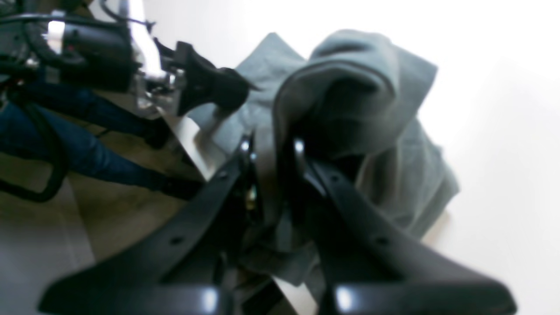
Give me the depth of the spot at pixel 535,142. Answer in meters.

about 0.195 meters

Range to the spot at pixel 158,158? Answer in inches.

about 52.1 inches

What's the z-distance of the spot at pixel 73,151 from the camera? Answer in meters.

about 0.799 meters

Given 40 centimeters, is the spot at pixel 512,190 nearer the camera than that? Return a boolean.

true

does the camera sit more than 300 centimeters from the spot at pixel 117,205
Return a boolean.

false

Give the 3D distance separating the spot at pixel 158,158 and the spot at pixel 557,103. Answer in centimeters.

about 144.9 centimeters

